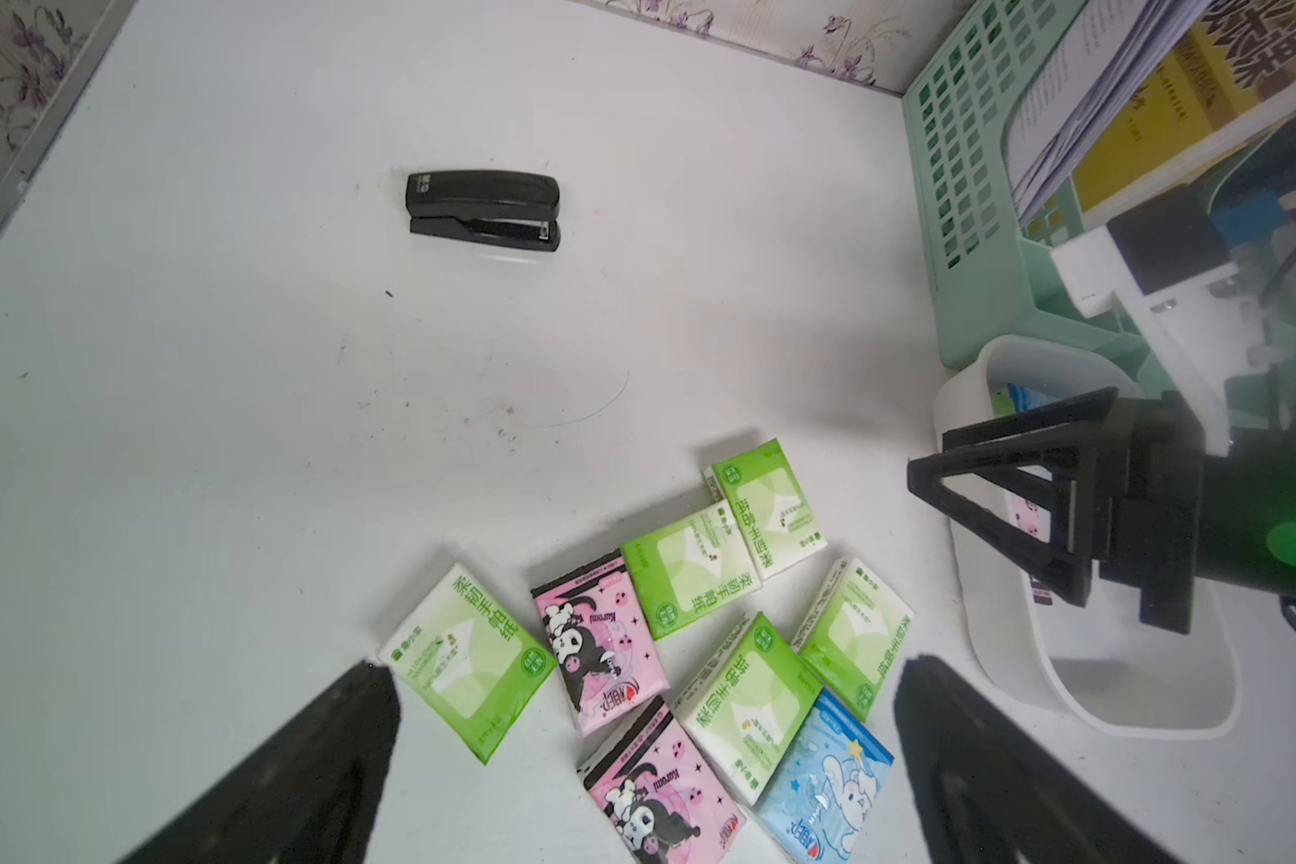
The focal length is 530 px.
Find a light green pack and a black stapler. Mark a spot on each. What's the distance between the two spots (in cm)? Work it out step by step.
Light green pack: pixel (462, 651), depth ~ 26.6 cm
Black stapler: pixel (498, 209), depth ~ 36.2 cm
Difference in the image plane ~ 23.6 cm
Depth difference = 36.2 - 26.6 = 9.6 cm
Straight-line distance = sqrt(difference in the image plane**2 + depth difference**2) = sqrt(23.6**2 + 9.6**2) = 25.5 cm
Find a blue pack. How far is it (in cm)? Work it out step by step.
Pixel: (815, 802)
Opposite edges: (783, 759), (869, 809)
Span in pixels = sqrt((869 - 783)**2 + (809 - 759)**2) = 99 px
True span ~ 5.3 cm
Depth = focal length * true span / span in pixels = 530 * 5.3 / 99 = 28.4 cm
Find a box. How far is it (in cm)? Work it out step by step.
Pixel: (747, 700)
Opposite edges: (709, 756), (793, 653)
Span in pixels = sqrt((793 - 709)**2 + (756 - 653)**2) = 133 px
True span ~ 6.9 cm
Depth = focal length * true span / span in pixels = 530 * 6.9 / 133 = 27.5 cm
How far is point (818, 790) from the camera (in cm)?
28.4
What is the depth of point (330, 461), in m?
0.31
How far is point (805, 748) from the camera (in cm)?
29.2
